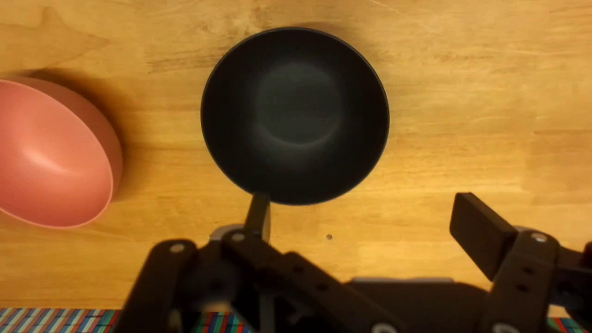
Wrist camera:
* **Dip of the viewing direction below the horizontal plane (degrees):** 61 deg
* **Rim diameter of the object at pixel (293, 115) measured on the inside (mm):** 159 millimetres
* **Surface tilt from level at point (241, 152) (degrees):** 69 deg
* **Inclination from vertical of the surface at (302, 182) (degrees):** 14 deg
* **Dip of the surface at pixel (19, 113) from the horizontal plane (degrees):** 34 deg
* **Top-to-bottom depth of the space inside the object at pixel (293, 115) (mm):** 62 millimetres
